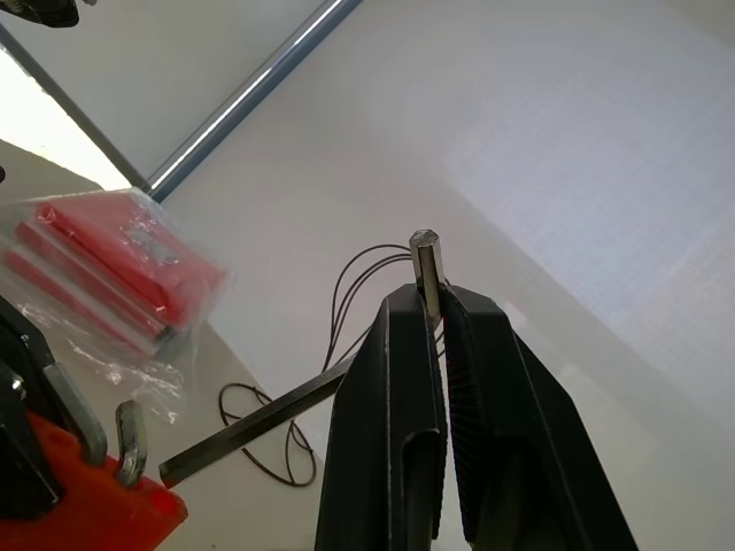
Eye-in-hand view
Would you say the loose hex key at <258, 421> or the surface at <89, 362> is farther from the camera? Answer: the surface at <89, 362>
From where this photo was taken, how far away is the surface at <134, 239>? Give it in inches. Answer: approximately 17.8 in
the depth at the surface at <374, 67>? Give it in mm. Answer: approximately 895 mm
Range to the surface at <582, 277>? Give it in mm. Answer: approximately 724 mm
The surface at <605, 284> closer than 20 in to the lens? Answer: no
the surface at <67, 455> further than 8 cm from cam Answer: yes
